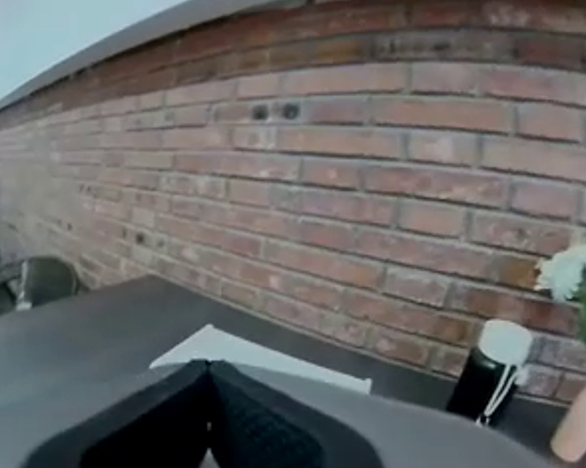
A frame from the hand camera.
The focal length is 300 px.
The point at <297, 307> further away than the point at <363, 82>?
yes

Please give distance of the point at <333, 257> from the point at <290, 152>. Use a full sentence.
The 3D distance between the point at <333, 257> and the point at <290, 152> comes to 23 cm.

Find the distance between the point at <236, 317> and the point at <297, 307>. Use a full sentence.
The 3D distance between the point at <236, 317> and the point at <297, 307> comes to 14 cm.

The point at <74, 317> is how far from the camera? Use a full sentence.
The distance between the lens and the point at <74, 317> is 49 cm.

the camera and the point at <236, 317> more than 47 cm apart?
yes

If I'm looking through this camera, how far away is the point at <130, 2>? Use a full sentence.
The z-distance from the camera to the point at <130, 2> is 55 cm.

Checking: how far is the point at <333, 257> from my camera right now? Use a full sentence.
In camera coordinates, the point at <333, 257> has a depth of 59 cm.

Distance of the point at <290, 152> from the lens? Use a full sentence.
From where the picture was taken, the point at <290, 152> is about 60 cm away.

